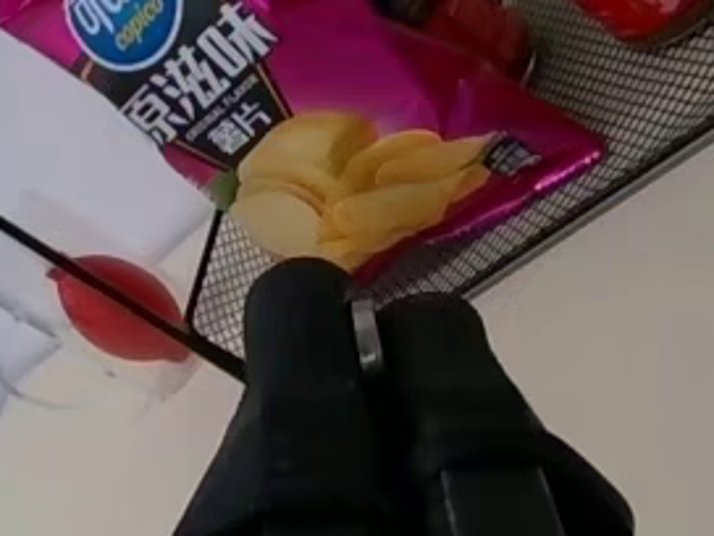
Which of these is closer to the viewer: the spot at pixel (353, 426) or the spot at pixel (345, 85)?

the spot at pixel (353, 426)

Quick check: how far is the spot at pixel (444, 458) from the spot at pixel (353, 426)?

7mm

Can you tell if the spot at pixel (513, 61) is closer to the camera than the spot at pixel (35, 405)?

yes

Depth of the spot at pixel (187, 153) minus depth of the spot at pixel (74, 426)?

-305mm

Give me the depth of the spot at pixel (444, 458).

72mm

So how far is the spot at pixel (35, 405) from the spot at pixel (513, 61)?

518mm

